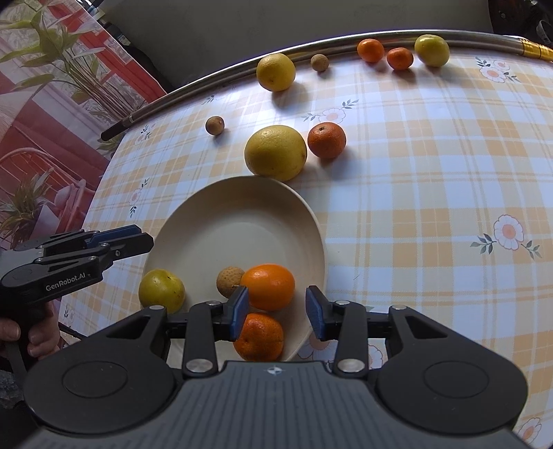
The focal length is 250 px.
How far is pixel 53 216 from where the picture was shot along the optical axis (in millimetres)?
621

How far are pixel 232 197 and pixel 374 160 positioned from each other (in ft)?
0.479

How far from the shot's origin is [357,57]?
301mm

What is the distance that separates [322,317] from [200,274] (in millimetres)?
182

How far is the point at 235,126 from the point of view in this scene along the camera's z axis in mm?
338

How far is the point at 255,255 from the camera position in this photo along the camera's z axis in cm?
23.4

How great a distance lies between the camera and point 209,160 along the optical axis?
1.079 feet

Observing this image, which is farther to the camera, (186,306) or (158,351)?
(186,306)

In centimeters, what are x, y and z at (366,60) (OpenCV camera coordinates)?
(12.5, -22.9, 28.2)

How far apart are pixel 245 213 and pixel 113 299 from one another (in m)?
0.235

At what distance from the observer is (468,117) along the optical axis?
0.196 m

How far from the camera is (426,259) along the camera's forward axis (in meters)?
0.172

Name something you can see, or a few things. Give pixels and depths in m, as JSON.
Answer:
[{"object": "pale rough fruit", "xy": [228, 280], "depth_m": 0.187}, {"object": "mandarin", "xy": [259, 337], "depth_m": 0.162}, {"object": "cream bowl", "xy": [221, 193], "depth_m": 0.262}]

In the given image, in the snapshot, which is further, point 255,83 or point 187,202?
point 255,83

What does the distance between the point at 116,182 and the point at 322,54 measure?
43.4 cm

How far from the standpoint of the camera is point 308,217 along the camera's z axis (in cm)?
20.2

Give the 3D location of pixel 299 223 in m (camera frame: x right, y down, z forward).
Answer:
(0.020, -0.004, 0.215)

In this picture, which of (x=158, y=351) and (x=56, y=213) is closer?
(x=158, y=351)
